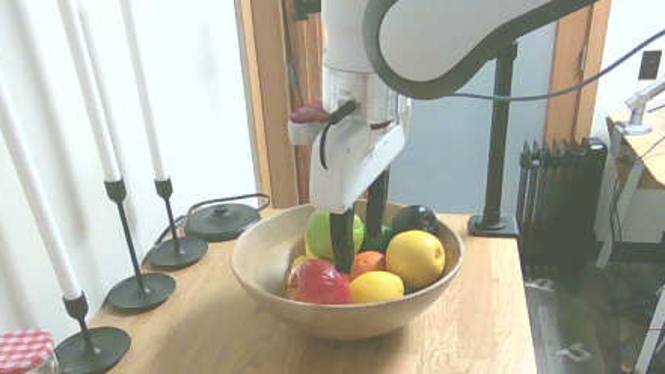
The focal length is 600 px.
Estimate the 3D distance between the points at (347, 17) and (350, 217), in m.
0.20
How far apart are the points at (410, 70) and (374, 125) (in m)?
0.15
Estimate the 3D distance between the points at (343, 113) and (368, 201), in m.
0.18
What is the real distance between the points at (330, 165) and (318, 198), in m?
0.04
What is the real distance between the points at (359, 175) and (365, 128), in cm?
4.7
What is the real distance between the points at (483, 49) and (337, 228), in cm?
26.1
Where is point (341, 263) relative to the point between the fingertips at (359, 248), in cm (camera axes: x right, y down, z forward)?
-2.3, 1.8, -3.7
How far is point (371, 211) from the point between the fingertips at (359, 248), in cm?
5.0
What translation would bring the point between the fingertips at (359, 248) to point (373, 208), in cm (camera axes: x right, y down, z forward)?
1.7, -4.8, 1.3
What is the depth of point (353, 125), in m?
0.58
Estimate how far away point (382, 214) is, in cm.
72.9
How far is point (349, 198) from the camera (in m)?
0.59
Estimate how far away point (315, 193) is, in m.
0.58
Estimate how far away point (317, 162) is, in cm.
56.7
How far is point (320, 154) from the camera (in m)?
0.56
